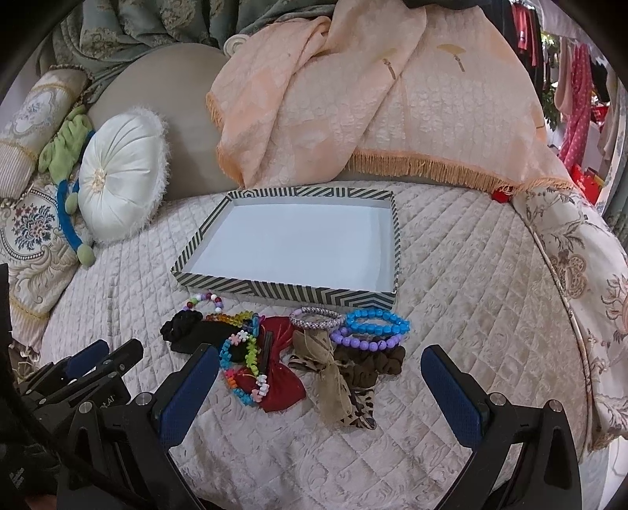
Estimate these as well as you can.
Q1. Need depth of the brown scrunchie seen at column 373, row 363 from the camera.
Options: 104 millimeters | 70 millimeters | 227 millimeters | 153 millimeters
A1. 227 millimeters

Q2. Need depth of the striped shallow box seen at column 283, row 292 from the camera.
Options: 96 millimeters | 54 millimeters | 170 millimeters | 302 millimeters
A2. 302 millimeters

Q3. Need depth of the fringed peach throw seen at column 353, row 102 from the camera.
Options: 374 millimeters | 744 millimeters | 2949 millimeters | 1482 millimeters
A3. 374 millimeters

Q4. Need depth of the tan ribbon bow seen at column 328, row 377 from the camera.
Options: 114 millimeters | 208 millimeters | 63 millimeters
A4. 208 millimeters

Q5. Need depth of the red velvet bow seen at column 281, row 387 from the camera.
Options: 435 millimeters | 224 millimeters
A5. 224 millimeters

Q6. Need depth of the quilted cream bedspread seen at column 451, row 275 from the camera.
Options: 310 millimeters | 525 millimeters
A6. 310 millimeters

